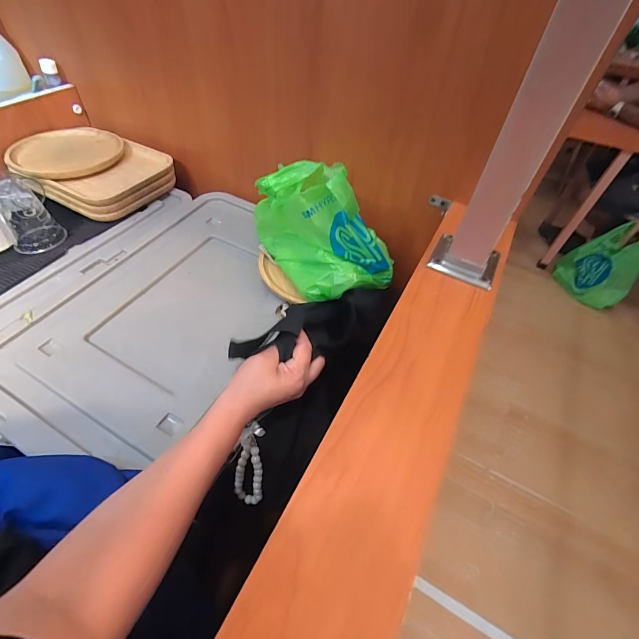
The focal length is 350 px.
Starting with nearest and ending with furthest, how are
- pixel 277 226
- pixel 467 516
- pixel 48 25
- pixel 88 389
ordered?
1. pixel 88 389
2. pixel 277 226
3. pixel 48 25
4. pixel 467 516

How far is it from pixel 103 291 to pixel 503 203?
25.94 inches

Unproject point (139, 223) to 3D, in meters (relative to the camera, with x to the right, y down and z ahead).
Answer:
(-0.407, -0.217, 0.764)

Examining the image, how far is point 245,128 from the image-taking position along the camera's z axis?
1.008 meters

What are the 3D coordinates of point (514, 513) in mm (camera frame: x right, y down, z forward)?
(617, 612, 1130)

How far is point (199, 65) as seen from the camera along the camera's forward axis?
83.8 cm

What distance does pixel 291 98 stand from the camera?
2.734ft

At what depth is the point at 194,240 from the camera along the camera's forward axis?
73.2 cm

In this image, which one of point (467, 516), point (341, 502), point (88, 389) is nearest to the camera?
point (341, 502)

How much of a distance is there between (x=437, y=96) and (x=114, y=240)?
66.8 centimetres

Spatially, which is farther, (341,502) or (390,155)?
(390,155)

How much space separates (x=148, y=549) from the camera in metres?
0.285

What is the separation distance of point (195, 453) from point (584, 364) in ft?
5.533

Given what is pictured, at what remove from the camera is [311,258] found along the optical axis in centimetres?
59.5

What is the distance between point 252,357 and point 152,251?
17.82 inches

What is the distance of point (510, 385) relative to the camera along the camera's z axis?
56.93 inches

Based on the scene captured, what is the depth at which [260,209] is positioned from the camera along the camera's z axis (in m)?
0.622

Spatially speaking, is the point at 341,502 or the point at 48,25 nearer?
the point at 341,502

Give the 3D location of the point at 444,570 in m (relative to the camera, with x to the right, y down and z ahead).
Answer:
(0.353, 0.707, 1.009)

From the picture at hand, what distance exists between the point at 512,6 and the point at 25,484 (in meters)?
0.813

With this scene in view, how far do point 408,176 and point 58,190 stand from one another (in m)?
0.751

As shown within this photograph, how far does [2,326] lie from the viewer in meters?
0.562

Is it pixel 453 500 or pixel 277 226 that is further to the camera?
pixel 453 500
